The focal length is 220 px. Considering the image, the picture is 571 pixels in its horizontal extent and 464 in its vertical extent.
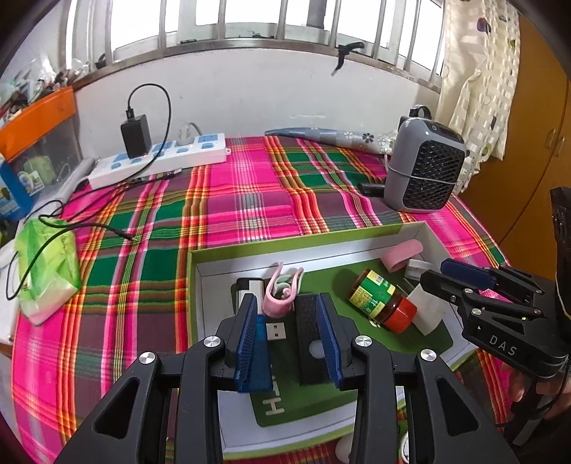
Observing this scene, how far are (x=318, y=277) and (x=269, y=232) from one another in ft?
0.229

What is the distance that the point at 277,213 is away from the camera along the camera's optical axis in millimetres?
244

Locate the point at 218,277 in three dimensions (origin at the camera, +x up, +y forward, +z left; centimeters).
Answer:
(-3.0, 18.1, 5.6)

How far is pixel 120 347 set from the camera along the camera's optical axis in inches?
5.01

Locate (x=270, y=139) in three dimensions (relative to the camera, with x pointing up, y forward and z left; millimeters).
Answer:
(204, 399, 29)

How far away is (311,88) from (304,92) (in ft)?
0.068

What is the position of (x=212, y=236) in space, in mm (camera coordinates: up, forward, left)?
(6, 215, 73)

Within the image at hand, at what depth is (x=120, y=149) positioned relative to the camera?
1.343 ft

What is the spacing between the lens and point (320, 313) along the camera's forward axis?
107 millimetres

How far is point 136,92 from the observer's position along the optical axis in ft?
1.088

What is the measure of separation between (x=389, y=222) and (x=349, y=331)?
212mm

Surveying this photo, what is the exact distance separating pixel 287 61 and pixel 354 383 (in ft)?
1.907

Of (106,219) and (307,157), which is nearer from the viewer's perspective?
(106,219)

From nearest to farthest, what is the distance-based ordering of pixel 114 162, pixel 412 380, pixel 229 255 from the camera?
pixel 412 380
pixel 229 255
pixel 114 162

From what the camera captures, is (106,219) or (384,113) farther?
(384,113)

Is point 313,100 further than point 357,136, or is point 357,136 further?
point 313,100

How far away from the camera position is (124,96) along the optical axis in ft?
1.065

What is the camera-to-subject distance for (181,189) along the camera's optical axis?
0.265 metres

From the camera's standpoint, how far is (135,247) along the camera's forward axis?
196mm

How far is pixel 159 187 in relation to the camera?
0.878ft

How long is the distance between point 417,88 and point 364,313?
2.445 feet

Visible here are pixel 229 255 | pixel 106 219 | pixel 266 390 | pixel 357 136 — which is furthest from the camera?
pixel 357 136

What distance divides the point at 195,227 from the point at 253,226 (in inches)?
2.47
